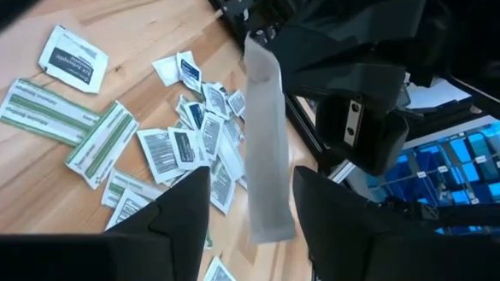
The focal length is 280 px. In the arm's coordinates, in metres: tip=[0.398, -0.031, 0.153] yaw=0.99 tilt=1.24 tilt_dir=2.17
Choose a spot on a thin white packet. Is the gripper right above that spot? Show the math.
Thin white packet: pixel (267, 148)
Where the gripper would land: (70, 261)
Offset right in the image ≈ -0.002 m
Offset up in the image ≈ 0.011 m
Image right, in the arm's axes = (cos(yaw), sin(yaw)) = (cos(0.99), sin(0.99)) = (0.549, 0.836)
Image up, in the arm's axes = (-sin(yaw), cos(yaw)) = (-0.836, 0.549)
Move = offset right × image right + offset up × image up = -0.002 × (0.549, 0.836) + 0.011 × (-0.836, 0.549) = (-0.010, 0.004) m
Goal = tip + move = (0.398, -0.031) + (-0.010, 0.004) = (0.388, -0.027) m
Length of the move = √((-0.010)² + 0.004²) = 0.011 m
Lined up (within 0.02 m)? 0.011 < 0.02, so yes
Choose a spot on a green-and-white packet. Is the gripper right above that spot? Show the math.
Green-and-white packet: pixel (92, 158)
Where the gripper would land: (70, 261)
Offset right in the image ≈ -0.013 m (as if seen from straight overhead; perspective puts the point's pixel right of the landing spot)
Offset up in the image ≈ 0.079 m
Image right, in the arm's axes = (cos(yaw), sin(yaw)) = (cos(0.99), sin(0.99)) = (0.549, 0.836)
Image up, in the arm's axes = (-sin(yaw), cos(yaw)) = (-0.836, 0.549)
Move = offset right × image right + offset up × image up = -0.013 × (0.549, 0.836) + 0.079 × (-0.836, 0.549) = (-0.073, 0.033) m
Goal = tip + move = (0.398, -0.031) + (-0.073, 0.033) = (0.325, 0.002) m
Length of the move = √((-0.073)² + 0.033²) = 0.080 m
Lined up (within 0.02 m)? 0.080 ≥ 0.02, so no
